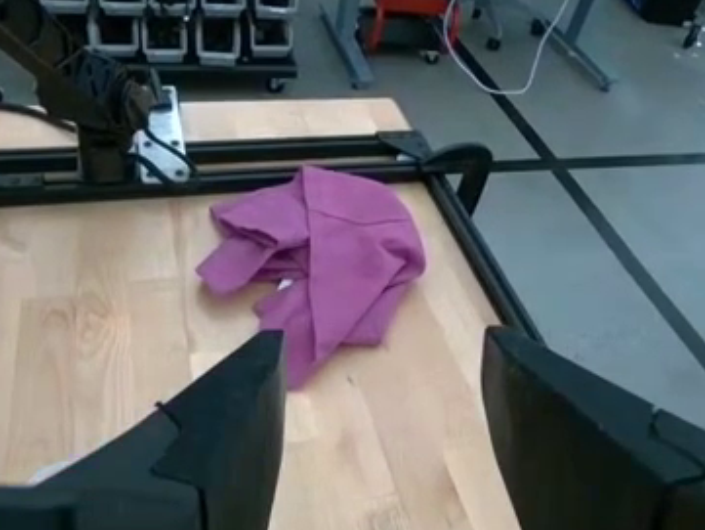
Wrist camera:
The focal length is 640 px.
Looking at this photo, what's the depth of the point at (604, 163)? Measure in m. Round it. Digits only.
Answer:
2.48
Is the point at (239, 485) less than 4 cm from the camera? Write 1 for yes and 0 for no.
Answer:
0
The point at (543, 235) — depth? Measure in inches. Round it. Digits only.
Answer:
83
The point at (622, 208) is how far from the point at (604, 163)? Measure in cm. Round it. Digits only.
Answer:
28
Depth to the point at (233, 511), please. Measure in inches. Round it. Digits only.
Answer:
3
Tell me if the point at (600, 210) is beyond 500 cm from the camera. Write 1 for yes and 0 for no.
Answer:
0
